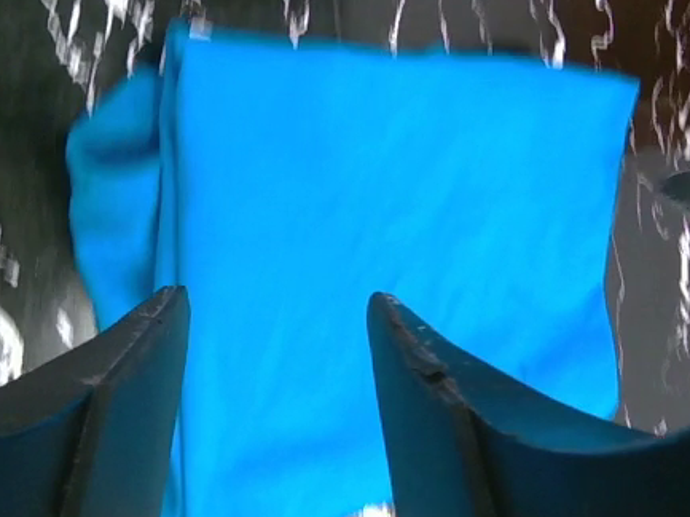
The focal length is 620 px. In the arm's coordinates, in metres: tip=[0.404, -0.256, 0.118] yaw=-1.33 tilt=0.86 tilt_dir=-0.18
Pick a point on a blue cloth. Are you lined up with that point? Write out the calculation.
Blue cloth: pixel (289, 182)
Where the gripper would land if it went straight down: (181, 260)
Gap right in the picture ~ 0.042 m
Gap up in the picture ~ 0.028 m
Picture right, in the arm's axes = (cos(yaw), sin(yaw)) = (cos(-1.33), sin(-1.33)) = (0.238, -0.971)
Picture up, in the arm's axes = (-sin(yaw), cos(yaw)) = (0.971, 0.238)
Move = gap right * picture right + gap up * picture up = 0.042 * (0.238, -0.971) + 0.028 * (0.971, 0.238) = (0.037, -0.034) m
Goal = tip + move = (0.404, -0.256) + (0.037, -0.034) = (0.441, -0.290) m
Distance to move = sqrt(0.037**2 + (-0.034)**2) = 0.050 m
Lined up (within 0.02 m)? 0.050 >= 0.02, so no
